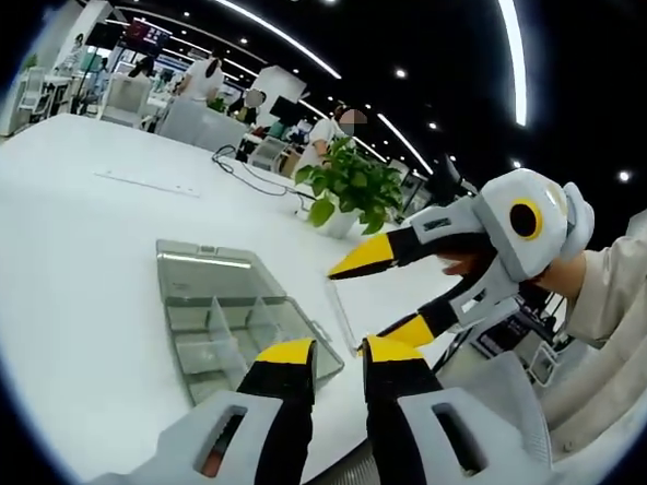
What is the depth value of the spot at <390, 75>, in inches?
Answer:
Approximately 133.0 inches.
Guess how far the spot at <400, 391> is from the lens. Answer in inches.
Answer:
Around 2.5 inches.
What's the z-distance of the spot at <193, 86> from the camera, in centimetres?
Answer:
Estimated at 152.0 centimetres.
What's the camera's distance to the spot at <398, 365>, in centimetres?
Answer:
Roughly 7.9 centimetres from the viewpoint.
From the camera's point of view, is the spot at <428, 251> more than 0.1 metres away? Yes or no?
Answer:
yes
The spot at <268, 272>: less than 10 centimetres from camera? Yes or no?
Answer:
no
